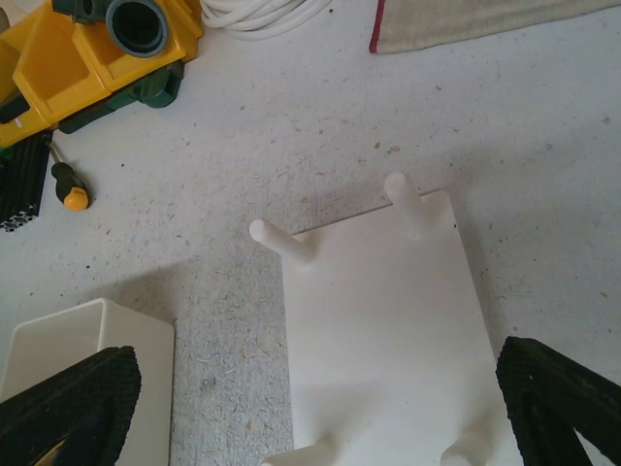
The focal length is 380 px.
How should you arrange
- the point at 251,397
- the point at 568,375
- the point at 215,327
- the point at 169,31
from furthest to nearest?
the point at 169,31 > the point at 215,327 > the point at 251,397 > the point at 568,375

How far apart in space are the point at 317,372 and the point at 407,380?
0.05 m

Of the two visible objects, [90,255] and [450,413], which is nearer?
[450,413]

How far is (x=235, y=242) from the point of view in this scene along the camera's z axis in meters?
0.31

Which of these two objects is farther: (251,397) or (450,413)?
(251,397)

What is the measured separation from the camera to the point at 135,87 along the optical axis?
44.3cm

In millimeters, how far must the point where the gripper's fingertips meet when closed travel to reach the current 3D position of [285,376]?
170

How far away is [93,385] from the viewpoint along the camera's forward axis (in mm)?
80

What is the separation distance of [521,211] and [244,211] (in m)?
0.21

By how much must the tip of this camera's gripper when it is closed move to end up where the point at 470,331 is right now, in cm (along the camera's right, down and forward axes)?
(8.5, 2.0, 10.4)

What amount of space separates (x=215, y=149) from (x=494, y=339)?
28.7cm

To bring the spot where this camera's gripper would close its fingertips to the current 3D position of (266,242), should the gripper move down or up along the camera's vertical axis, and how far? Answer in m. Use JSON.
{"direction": "up", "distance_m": 0.027}

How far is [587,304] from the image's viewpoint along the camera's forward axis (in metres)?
0.19

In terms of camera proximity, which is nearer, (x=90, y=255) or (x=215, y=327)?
(x=215, y=327)

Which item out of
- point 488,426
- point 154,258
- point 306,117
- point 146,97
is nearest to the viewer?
point 488,426

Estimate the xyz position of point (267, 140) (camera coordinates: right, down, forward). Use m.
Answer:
(-0.036, -0.082, 0.340)

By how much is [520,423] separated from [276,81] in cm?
34.4

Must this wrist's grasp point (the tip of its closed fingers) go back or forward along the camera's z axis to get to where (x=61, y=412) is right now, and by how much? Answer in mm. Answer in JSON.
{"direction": "back", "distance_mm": 24}

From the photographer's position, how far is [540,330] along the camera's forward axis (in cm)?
19.5

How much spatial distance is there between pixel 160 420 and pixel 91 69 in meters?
0.40

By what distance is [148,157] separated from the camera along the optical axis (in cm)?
41.5

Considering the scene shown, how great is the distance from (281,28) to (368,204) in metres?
0.23

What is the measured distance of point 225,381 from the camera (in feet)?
0.89

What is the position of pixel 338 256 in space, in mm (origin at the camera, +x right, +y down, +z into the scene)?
(20, 17, 251)

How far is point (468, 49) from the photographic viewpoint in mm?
275

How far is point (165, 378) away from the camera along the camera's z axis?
0.943ft

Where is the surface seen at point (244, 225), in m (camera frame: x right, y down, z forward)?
(-0.053, -0.005, 0.317)
